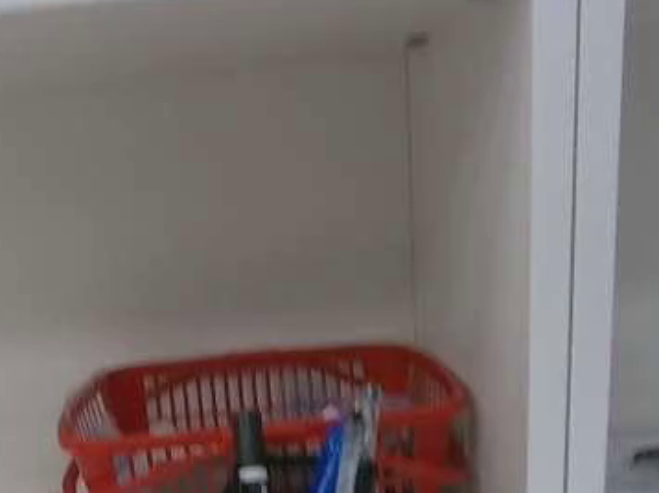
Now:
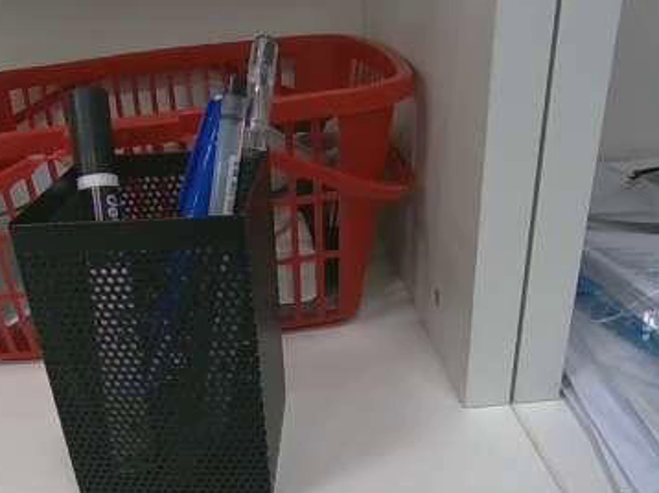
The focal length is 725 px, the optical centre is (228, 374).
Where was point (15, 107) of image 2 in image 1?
[146, 387]
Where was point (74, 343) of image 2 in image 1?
out of view
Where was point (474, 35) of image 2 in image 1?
[511, 385]
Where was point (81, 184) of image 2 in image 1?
[243, 478]
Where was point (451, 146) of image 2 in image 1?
[499, 449]
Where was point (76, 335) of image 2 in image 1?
out of view
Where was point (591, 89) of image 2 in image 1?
[595, 424]
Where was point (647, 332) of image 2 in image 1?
out of view
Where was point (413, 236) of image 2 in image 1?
out of view
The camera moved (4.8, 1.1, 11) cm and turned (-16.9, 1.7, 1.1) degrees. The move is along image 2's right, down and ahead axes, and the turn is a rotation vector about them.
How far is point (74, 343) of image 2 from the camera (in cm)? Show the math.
In image 1: out of view, so can't triangulate
Depth ≈ 23.2 cm
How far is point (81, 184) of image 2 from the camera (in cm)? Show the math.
In image 1: (243, 478)
Lens distortion: small
Corrected for the turn = (243, 478) rotated by (16.9, -1.7, -1.1) degrees = (221, 262)
Disparity in x = 221 - 81 = 140 px
Pixels from centre = 221 - 228 = -7 px
Depth = (focal length * move right - pixels from centre * move ahead) / disparity = (725 * 4.8 - (-7) * 11) / 140 = (3480 - (-77)) / 140 = 3557 / 140 = 25.4 cm
